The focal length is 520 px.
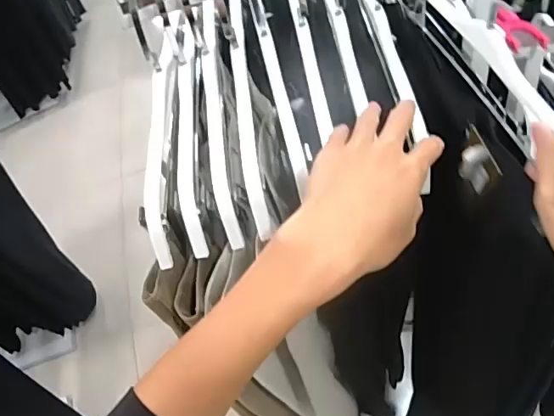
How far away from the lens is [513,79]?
346mm

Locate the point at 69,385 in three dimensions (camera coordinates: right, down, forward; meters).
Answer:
(-0.851, 0.665, 1.885)

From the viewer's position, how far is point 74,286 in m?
1.91

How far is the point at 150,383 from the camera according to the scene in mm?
323

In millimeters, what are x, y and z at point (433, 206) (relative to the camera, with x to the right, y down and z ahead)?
(167, -4, 543)

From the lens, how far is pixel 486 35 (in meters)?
0.36

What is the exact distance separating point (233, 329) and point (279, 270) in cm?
4.5

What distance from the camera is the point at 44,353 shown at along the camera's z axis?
6.468 feet

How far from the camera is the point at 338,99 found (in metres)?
0.47

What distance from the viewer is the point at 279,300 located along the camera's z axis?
29.9cm

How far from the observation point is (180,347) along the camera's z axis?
325 millimetres

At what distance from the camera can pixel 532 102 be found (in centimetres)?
33.1

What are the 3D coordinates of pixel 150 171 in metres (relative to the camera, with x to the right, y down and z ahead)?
(-0.108, -0.033, 0.437)
